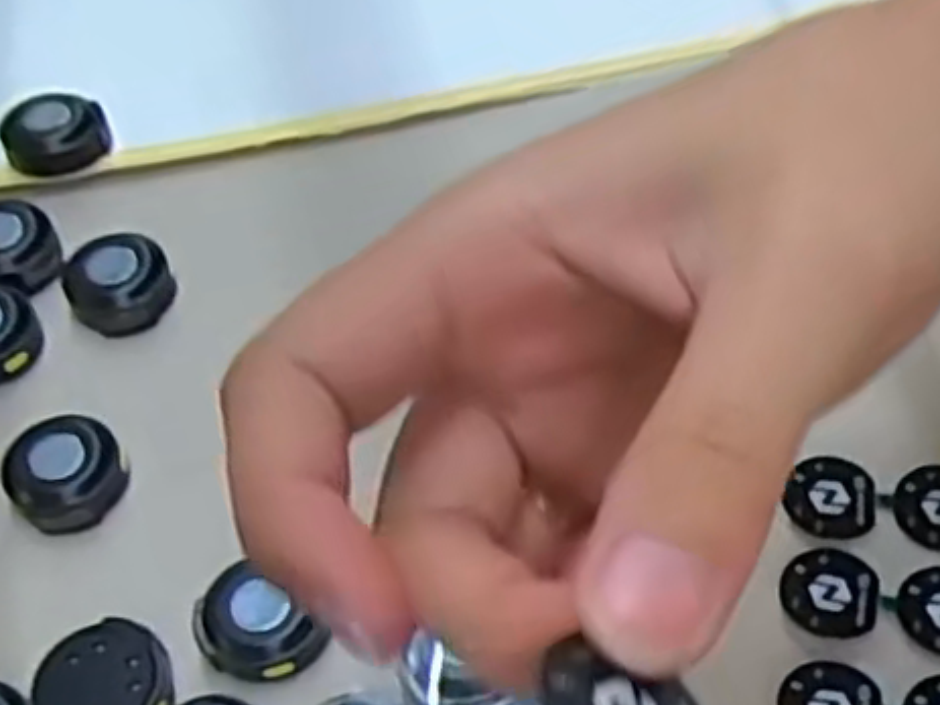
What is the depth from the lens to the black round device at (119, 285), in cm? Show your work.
Opposite edges: (62, 285), (177, 285)
True size across the line of sight ≈ 3.2 cm
Size in pixels = 177 − 62 = 115 px
Focal length ≈ 1230 px
Depth = focal length × true size / size in pixels = 1230 × 3.2 / 115 = 34.2 cm
